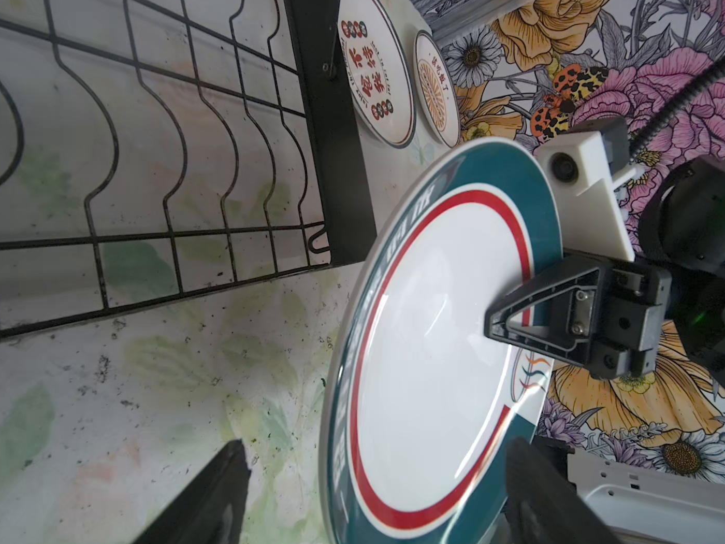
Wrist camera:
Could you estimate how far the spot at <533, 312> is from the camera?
0.226 metres

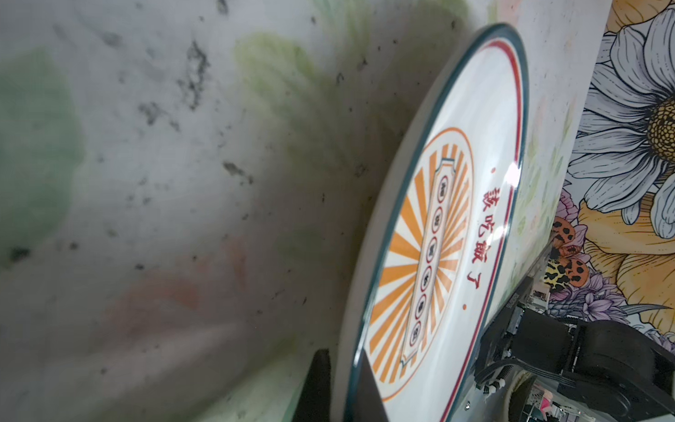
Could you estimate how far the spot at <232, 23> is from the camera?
0.066 metres

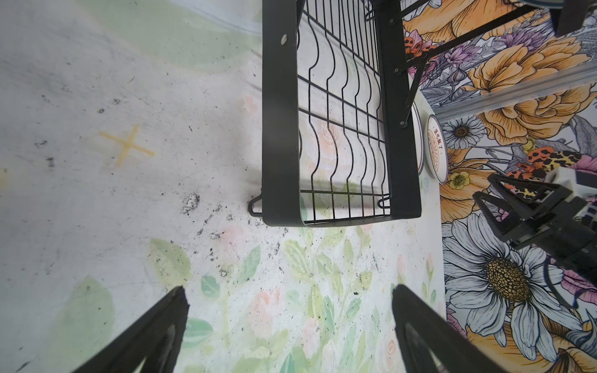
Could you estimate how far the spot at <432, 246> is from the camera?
0.571 metres

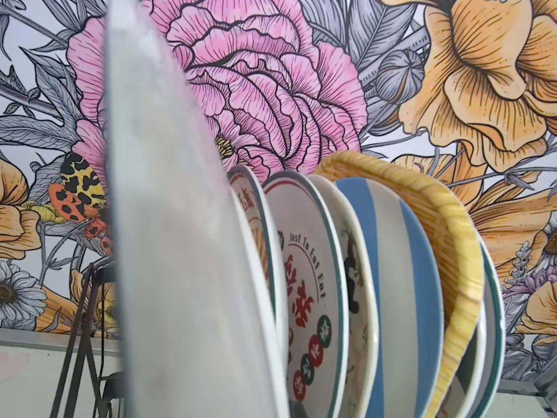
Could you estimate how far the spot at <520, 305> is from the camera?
0.541 metres

